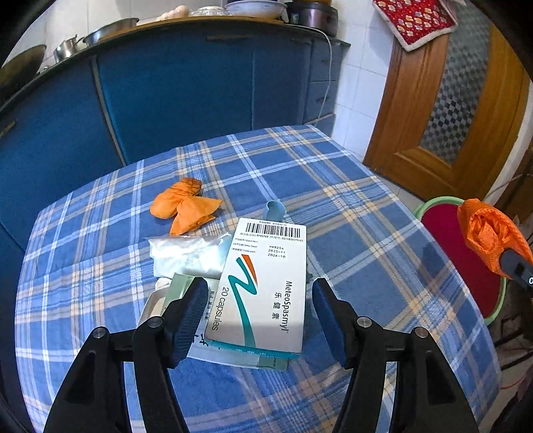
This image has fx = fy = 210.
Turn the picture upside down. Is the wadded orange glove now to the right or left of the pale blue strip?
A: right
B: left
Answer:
A: right
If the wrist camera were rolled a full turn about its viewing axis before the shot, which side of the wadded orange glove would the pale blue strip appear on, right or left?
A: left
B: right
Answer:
B: right
